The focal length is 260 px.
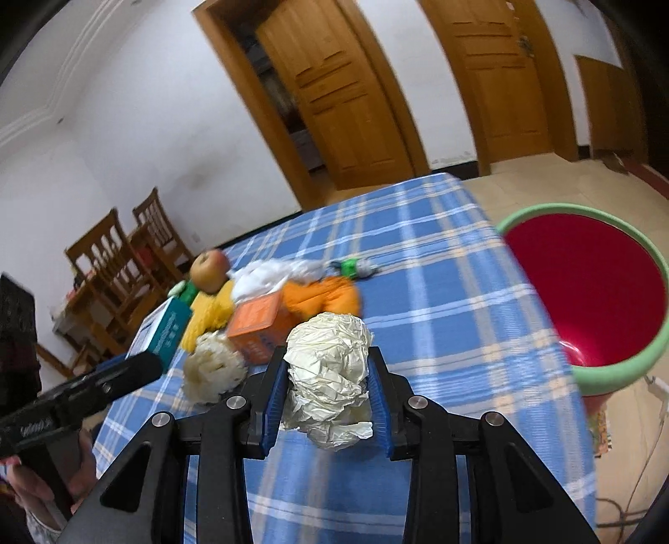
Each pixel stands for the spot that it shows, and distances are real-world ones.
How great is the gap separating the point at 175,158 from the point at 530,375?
92.09 inches

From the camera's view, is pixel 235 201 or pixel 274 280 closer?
pixel 274 280

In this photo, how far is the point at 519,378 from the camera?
0.12 m

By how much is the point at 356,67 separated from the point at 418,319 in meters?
1.90

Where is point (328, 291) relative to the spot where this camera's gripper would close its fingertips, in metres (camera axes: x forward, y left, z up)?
(0.102, 0.001, 0.032)

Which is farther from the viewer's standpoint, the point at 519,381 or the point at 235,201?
the point at 235,201

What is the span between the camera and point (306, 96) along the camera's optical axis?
1687mm

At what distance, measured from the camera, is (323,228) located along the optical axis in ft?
1.30

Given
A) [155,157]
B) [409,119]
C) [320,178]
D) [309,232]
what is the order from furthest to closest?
[320,178] → [155,157] → [409,119] → [309,232]

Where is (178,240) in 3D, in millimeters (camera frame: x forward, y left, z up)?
(1812, 1209, 371)

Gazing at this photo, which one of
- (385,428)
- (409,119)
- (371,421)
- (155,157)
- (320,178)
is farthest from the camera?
(320,178)

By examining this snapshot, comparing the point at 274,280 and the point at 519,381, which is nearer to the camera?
the point at 519,381

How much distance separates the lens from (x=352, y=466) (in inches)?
5.00

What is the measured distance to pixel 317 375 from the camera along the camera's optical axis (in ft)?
0.30

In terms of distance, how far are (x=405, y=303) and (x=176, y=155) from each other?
7.261 ft

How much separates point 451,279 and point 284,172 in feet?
5.76

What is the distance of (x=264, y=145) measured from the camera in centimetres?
157.3

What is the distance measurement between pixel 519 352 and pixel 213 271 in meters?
0.38

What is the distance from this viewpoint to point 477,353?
0.15 metres

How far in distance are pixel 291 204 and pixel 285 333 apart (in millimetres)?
1804

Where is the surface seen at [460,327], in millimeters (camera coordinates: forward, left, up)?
(169, -96, -30)

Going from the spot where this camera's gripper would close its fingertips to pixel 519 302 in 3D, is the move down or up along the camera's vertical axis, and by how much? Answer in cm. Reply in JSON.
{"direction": "up", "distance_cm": 2.5}

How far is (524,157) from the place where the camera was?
4.628 ft

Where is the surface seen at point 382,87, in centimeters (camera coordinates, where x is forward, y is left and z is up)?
(134.4, -36.3, 134.6)

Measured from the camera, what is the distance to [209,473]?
0.04 meters

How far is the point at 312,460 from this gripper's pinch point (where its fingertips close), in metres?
0.08

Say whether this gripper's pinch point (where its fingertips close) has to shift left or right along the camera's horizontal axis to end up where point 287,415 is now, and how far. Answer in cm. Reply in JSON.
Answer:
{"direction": "left", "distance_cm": 1.9}
